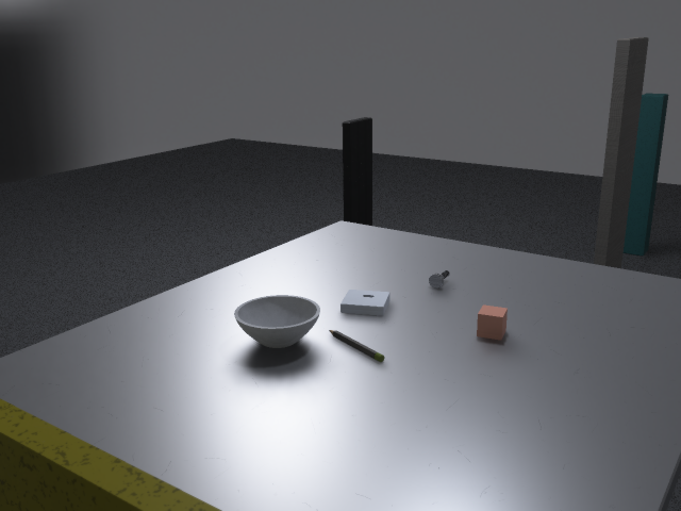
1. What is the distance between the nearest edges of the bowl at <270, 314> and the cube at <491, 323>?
8.3 in
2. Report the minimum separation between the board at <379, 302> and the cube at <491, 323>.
5.6 in
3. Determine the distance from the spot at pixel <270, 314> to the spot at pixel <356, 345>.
5.6 in
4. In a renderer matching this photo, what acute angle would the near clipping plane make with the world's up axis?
18°
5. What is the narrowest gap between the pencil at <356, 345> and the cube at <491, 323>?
5.8 in
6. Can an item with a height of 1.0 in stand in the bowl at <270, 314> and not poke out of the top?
yep
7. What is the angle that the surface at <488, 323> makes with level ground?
90°
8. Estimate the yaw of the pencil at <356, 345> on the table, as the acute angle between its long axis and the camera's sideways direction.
52°
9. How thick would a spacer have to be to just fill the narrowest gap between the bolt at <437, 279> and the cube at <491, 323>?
5.9 in
